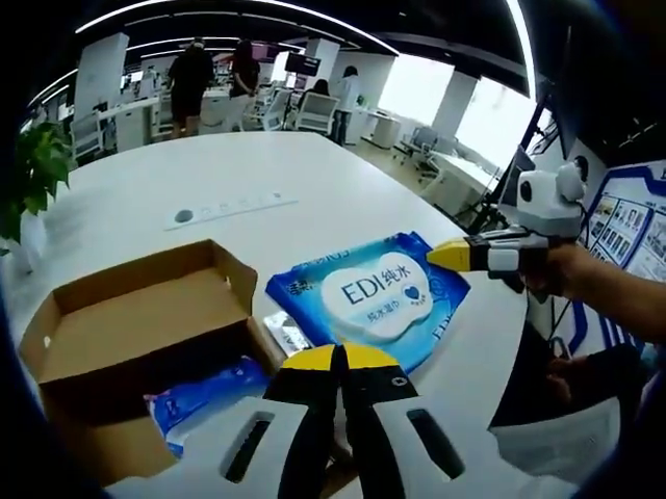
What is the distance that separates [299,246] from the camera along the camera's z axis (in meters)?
0.38

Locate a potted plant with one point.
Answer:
(36, 166)

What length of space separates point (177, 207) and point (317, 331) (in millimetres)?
407

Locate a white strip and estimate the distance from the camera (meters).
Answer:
(229, 208), 0.398 meters

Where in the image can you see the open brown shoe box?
(135, 321)

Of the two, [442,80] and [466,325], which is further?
[442,80]

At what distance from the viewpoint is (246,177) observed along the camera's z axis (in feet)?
1.66

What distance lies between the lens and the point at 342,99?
113.01 inches

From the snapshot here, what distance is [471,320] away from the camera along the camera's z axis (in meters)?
0.35

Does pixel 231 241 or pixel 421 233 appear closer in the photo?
pixel 231 241

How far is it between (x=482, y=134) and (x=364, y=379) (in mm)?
5039

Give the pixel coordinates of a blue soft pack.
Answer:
[208,393]

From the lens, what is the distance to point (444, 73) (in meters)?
3.41

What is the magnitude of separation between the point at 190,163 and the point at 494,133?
4935mm

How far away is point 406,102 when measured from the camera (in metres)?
4.32

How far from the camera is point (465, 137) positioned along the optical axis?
3.70 m

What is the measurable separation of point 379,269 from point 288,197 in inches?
13.99

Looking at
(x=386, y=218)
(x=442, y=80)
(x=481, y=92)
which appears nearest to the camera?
(x=386, y=218)

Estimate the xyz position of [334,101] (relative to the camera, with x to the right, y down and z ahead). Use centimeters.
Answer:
(-8.1, -193.5, 244.8)

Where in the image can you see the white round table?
(312, 177)

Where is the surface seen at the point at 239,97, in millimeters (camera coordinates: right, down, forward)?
(-1205, -1804, 1977)

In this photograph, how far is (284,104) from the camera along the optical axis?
2.23 meters
